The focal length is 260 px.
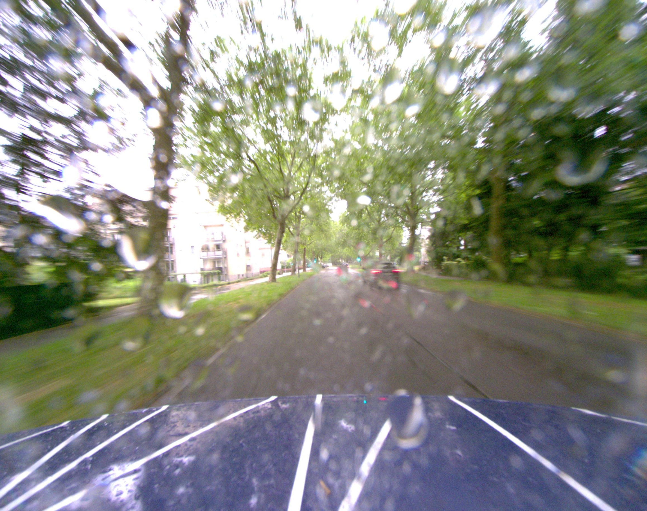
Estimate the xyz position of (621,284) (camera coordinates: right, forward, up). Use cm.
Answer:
(1438, 1252, -144)

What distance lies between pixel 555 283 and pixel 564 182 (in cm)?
773

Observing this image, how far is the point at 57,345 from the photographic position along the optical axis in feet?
19.1

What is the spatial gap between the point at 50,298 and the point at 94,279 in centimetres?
193

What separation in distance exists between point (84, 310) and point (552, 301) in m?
18.7

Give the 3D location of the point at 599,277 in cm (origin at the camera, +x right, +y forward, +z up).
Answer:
(1460, 1374, -118)

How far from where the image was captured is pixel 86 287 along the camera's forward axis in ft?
37.6

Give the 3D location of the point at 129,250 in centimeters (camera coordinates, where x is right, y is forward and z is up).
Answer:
(-921, 1207, 20)

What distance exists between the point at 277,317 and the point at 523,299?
8018 millimetres

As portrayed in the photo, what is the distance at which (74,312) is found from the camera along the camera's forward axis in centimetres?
1078

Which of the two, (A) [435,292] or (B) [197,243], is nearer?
(A) [435,292]

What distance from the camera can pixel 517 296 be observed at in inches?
370

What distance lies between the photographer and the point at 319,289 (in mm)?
16607

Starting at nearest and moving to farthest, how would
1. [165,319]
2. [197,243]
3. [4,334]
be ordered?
[165,319] → [4,334] → [197,243]

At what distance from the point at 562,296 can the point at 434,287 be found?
5163 mm

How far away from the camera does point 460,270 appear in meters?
27.7

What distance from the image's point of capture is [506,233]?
13461 mm

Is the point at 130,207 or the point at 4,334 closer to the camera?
the point at 4,334

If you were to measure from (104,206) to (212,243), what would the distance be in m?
28.6

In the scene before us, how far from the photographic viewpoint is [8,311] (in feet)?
27.7

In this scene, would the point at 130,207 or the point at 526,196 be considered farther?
the point at 526,196

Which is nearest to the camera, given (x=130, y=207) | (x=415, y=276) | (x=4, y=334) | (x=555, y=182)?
(x=4, y=334)

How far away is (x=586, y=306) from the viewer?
7207 millimetres
